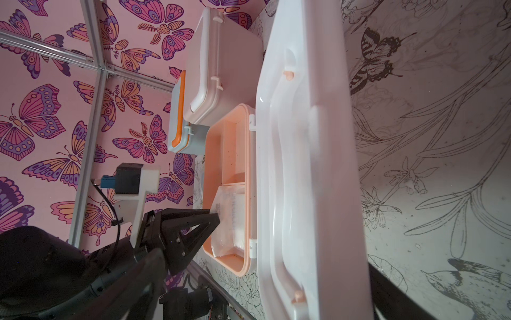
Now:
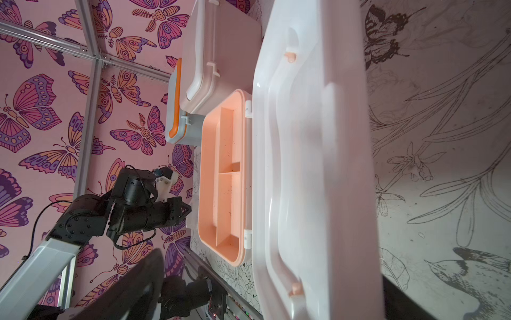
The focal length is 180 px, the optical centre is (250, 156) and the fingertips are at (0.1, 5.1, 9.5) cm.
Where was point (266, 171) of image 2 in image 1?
[270, 182]
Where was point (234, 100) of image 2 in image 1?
[237, 113]
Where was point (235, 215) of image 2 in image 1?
[240, 226]
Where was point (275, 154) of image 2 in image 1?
[278, 166]
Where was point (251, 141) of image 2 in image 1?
[255, 154]
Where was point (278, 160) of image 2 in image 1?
[281, 173]
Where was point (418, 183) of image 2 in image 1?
[413, 196]
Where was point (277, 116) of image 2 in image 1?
[279, 130]
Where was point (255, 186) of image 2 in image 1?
[259, 196]
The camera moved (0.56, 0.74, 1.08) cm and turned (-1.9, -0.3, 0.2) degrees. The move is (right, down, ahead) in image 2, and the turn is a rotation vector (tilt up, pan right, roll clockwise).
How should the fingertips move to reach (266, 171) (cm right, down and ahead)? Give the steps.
Same point in image 1: (270, 182)
Lens distortion: small
With the camera's turn undone = (270, 182) rotated by (1.9, 0.3, -0.2) degrees = (271, 176)
Shift in x = 271 - 266 = 5 px, too small to triangulate
Estimated depth ≈ 20.4 cm
Right of the camera ≈ 1.8 cm
Down from the camera ≈ 1.5 cm
From the fingertips = (right, down, depth) - fingertips = (1.8, 1.5, 20.4) - (0.1, 5.1, 9.5) = (1.7, -3.6, 10.9) cm
If I closed now, would that point be between the fingertips? no
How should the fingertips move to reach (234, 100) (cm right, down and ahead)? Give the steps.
Same point in image 1: (237, 113)
Lens distortion: small
With the camera's turn undone = (237, 113) rotated by (1.9, 0.3, -0.2) degrees = (238, 107)
Shift in y = 107 - 100 = 7 px, too small to triangulate
Estimated depth ≈ 27.4 cm
Right of the camera ≈ -2.5 cm
Down from the camera ≈ -8.0 cm
From the fingertips = (right, down, depth) - fingertips = (-2.5, -8.0, 27.4) - (0.1, 5.1, 9.5) = (-2.6, -13.1, 17.9) cm
If I closed now, would that point be between the fingertips? no
